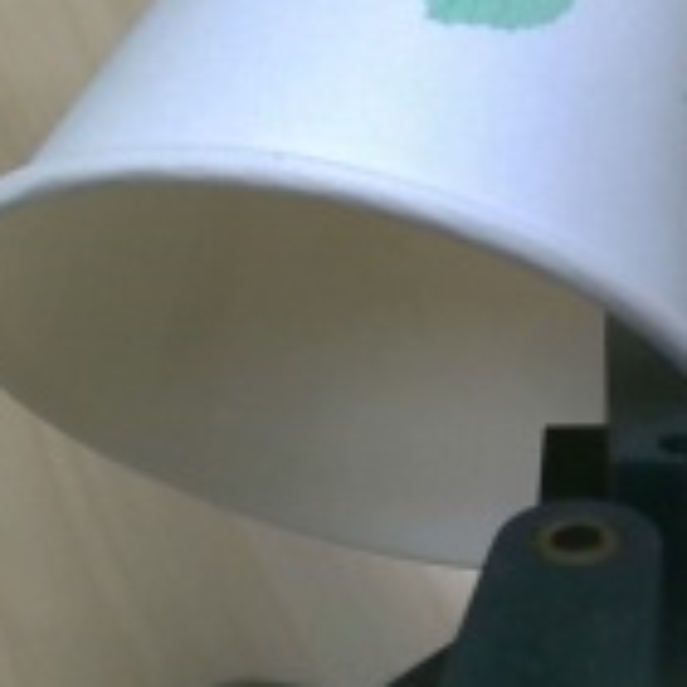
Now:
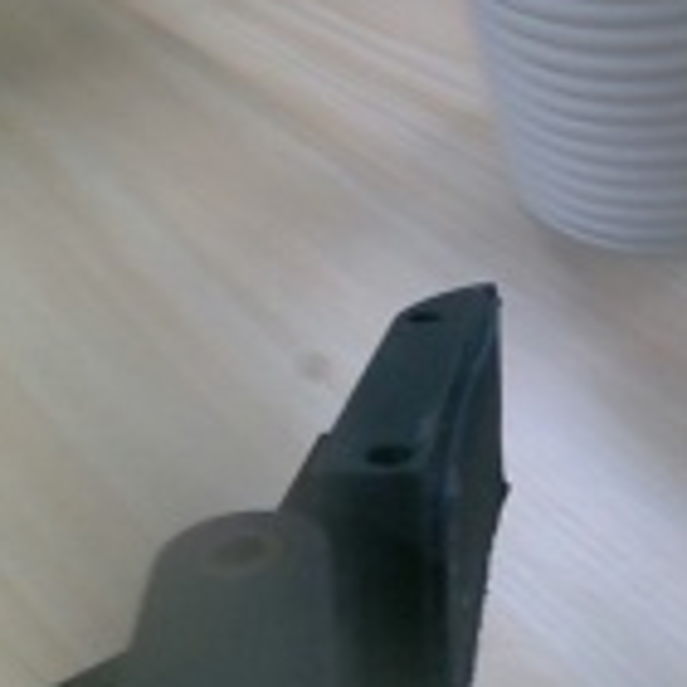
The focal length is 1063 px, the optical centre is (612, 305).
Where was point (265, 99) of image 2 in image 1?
hidden
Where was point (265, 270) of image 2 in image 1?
hidden
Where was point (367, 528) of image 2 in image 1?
on the gripper
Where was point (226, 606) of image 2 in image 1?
on the gripper
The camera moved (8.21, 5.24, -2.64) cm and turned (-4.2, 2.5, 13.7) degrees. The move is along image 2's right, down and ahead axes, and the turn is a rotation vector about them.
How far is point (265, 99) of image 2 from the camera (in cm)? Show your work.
In image 1: hidden, so can't triangulate
Depth ≈ 26.7 cm
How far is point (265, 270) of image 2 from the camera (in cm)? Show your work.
In image 1: hidden, so can't triangulate
Depth ≈ 23.0 cm
